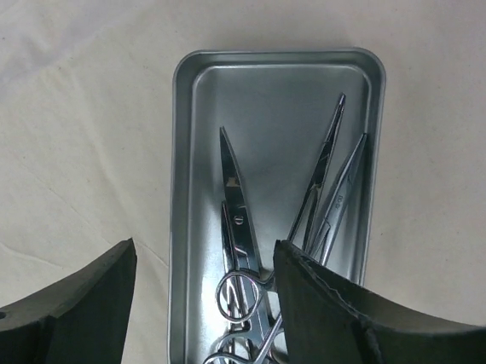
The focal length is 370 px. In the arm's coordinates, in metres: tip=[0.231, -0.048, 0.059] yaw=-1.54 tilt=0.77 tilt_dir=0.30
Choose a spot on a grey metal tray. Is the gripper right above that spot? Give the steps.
Grey metal tray: at (266, 94)
Where the gripper would land: (226, 225)
Gap right in the picture ~ 0.019 m
Gap up in the picture ~ 0.065 m
Picture right, in the arm's axes = (cos(yaw), sin(yaw)) = (cos(-1.54), sin(-1.54)) = (0.031, -1.000)
Picture up, in the arm's axes = (-sin(yaw), cos(yaw)) = (1.000, 0.031)
Move = gap right * picture right + gap up * picture up = 0.019 * (0.031, -1.000) + 0.065 * (1.000, 0.031) = (0.066, -0.017) m
New position = tip + move = (0.231, -0.048) + (0.066, -0.017) = (0.297, -0.065) m
Length of the move = sqrt(0.066**2 + (-0.017)**2) = 0.068 m
Lined up (within 0.02 m)? 0.068 >= 0.02, so no
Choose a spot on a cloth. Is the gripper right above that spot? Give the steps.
Cloth: at (9, 91)
Where the gripper would land: (226, 225)
Gap right in the picture ~ -0.130 m
Gap up in the picture ~ 0.073 m
Picture right, in the arm's axes = (cos(yaw), sin(yaw)) = (cos(-1.54), sin(-1.54)) = (0.031, -1.000)
Picture up, in the arm's axes = (-sin(yaw), cos(yaw)) = (1.000, 0.031)
Move = gap right * picture right + gap up * picture up = -0.130 * (0.031, -1.000) + 0.073 * (1.000, 0.031) = (0.069, 0.132) m
New position = tip + move = (0.231, -0.048) + (0.069, 0.132) = (0.300, 0.084) m
Length of the move = sqrt(0.069**2 + 0.132**2) = 0.149 m
Lined up (within 0.02 m)? 0.149 >= 0.02, so no
